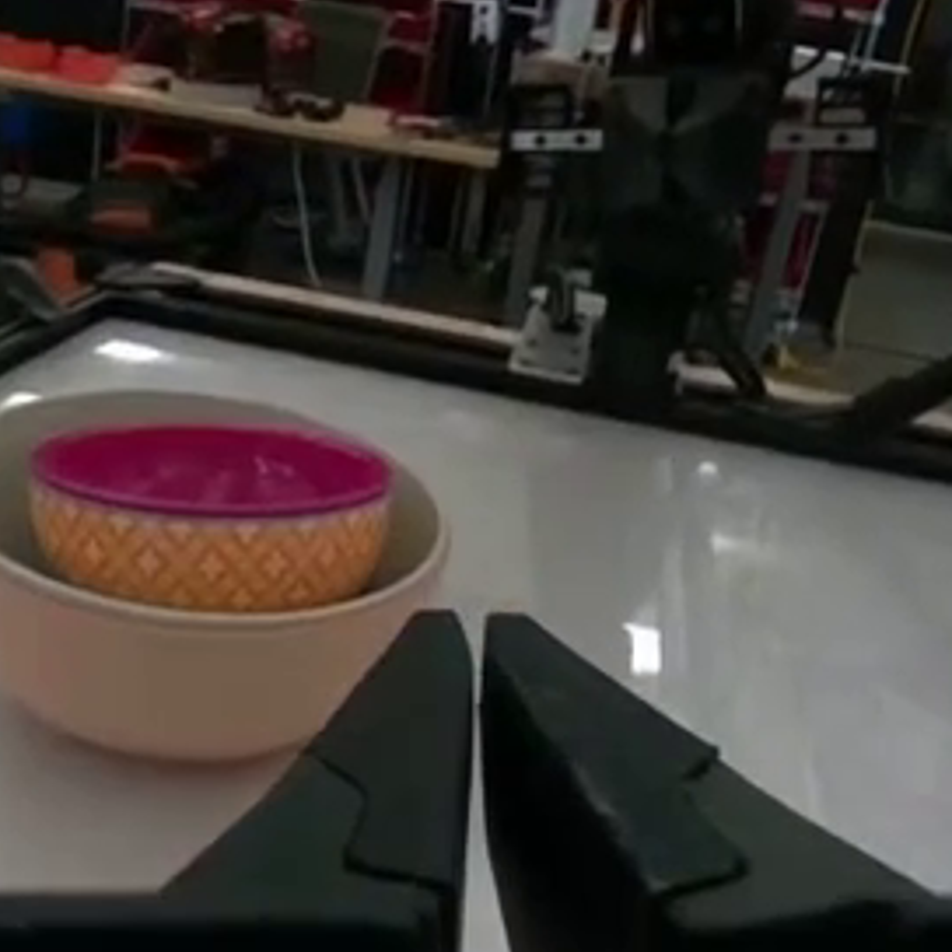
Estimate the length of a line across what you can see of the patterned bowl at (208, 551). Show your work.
Physical size ≈ 11.5 cm
Opposite edges: (29, 516), (390, 516)
Size in pixels = 390 − 29 = 361 px
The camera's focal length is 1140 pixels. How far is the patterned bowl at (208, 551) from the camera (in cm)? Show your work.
Depth = focal length × physical size ÷ size in pixels = 1140 × 11.5 ÷ 361 = 36.3 cm
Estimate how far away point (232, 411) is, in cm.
44.0
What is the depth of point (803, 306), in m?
3.774
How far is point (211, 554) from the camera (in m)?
0.342
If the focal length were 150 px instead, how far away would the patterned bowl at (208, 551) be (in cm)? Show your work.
Depth = focal length × physical size ÷ size in pixels = 150 × 11.5 ÷ 361 = 4.8 cm
